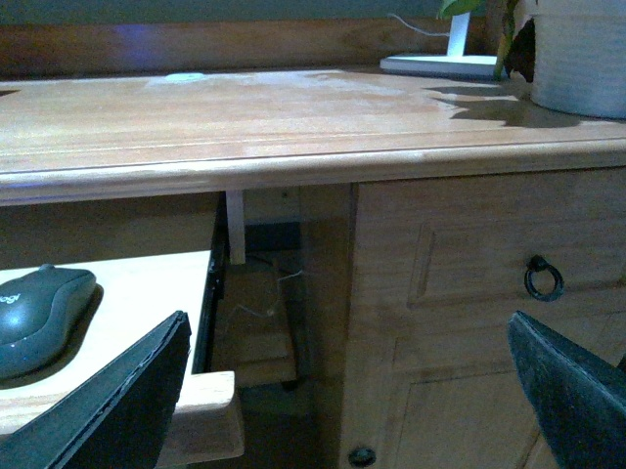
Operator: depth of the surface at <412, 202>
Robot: around 0.35 metres
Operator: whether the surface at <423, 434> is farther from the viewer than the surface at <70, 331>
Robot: yep
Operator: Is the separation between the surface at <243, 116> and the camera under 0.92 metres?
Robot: yep
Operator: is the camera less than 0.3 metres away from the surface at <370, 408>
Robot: nope
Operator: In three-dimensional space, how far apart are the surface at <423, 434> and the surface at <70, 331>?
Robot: around 0.51 metres
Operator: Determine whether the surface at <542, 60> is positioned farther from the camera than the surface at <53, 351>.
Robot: yep
